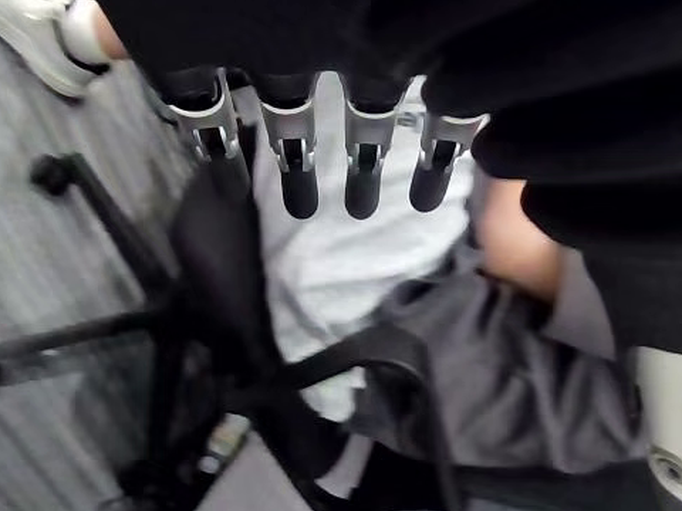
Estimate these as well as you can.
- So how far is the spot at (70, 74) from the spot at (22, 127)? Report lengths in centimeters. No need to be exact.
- 11cm
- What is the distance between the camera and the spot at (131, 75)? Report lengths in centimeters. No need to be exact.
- 86cm
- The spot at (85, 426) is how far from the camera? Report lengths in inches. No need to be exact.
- 28in
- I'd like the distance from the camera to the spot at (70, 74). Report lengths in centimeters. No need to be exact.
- 70cm
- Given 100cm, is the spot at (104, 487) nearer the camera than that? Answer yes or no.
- yes
